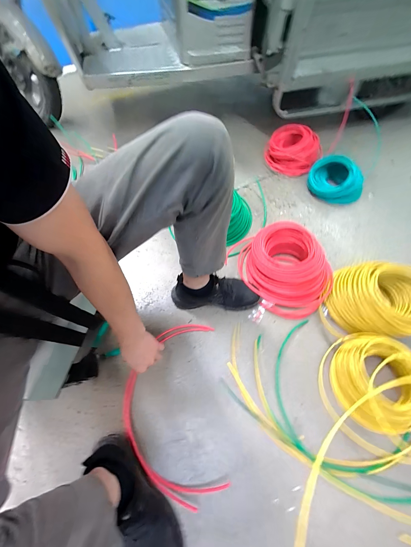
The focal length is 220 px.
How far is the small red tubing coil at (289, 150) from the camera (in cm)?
102.6
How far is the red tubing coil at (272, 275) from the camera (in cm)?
71.9
